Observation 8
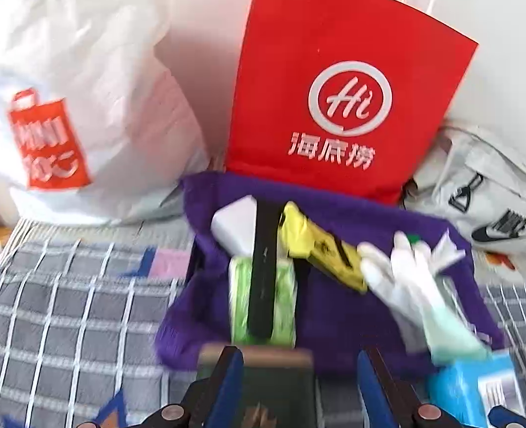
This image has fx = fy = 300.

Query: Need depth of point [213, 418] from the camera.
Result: Point [213, 418] sits about 7.0 centimeters away.
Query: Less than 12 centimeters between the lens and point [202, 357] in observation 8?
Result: no
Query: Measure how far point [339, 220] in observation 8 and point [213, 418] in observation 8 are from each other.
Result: The distance is about 31.6 centimeters.
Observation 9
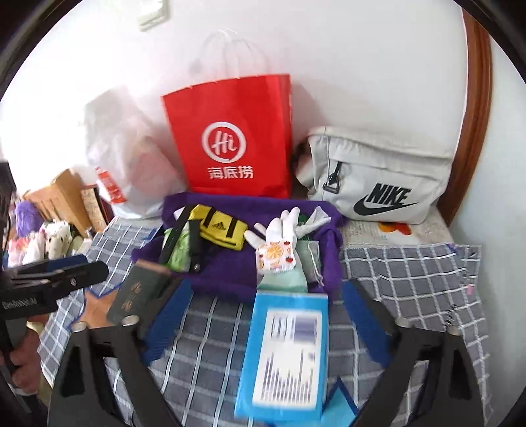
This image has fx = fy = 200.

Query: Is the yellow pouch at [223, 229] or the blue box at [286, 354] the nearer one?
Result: The blue box is closer to the camera.
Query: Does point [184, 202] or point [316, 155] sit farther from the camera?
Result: point [184, 202]
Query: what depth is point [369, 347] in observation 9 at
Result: Estimated at 7.2 centimeters.
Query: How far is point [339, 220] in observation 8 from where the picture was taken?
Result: 36.2 centimeters from the camera.
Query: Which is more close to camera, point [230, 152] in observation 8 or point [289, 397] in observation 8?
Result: It looks like point [289, 397] in observation 8 is nearer.
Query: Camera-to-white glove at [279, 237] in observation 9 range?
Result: 33.9 centimeters, roughly.
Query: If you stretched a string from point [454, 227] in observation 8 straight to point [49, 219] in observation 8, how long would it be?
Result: Somewhere around 52.4 centimeters.
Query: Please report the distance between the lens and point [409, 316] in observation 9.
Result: Looks like 23.4 centimeters.
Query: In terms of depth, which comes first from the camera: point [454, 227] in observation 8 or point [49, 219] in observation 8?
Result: The nearer one is point [49, 219] in observation 8.
